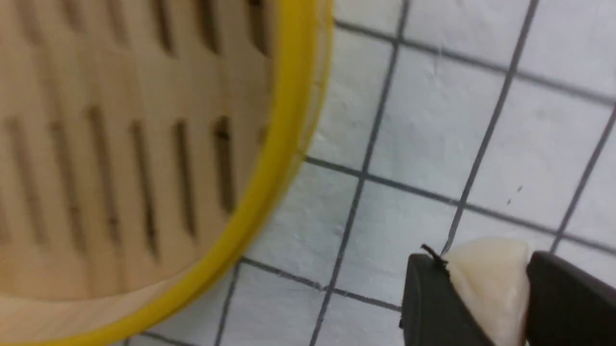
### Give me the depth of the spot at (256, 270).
The depth is 17.2 cm.

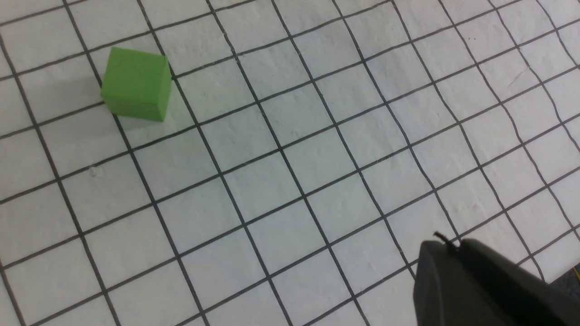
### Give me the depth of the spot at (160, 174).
The depth is 28.1 cm.

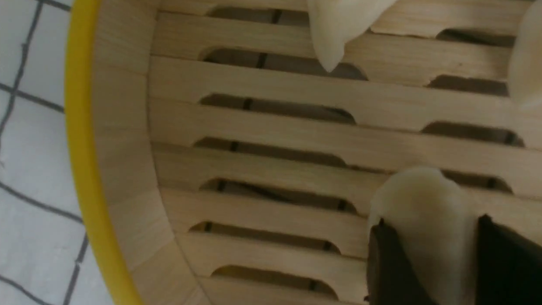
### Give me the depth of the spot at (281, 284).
The depth is 14.3 cm.

